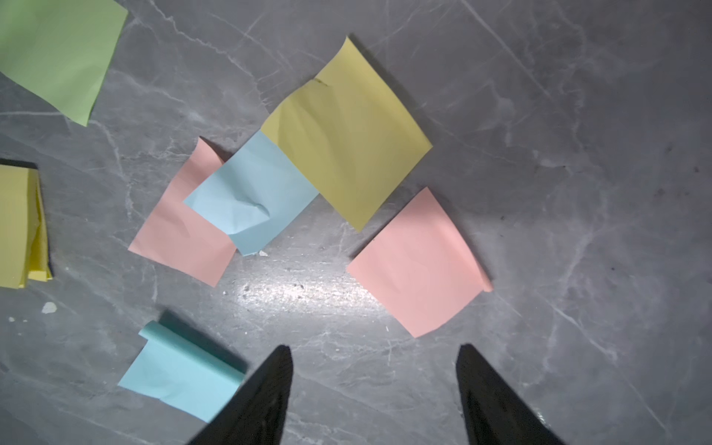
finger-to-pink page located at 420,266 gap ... 83 millimeters.
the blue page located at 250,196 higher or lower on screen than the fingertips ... Higher.
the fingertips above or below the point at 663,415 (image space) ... Above.
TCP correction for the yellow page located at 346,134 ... Left: 14 millimeters; up: 62 millimeters.
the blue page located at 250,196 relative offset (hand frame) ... Left: 75 millimeters; up: 29 millimeters; forward: 83 millimeters.
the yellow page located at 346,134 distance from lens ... 149 millimeters.
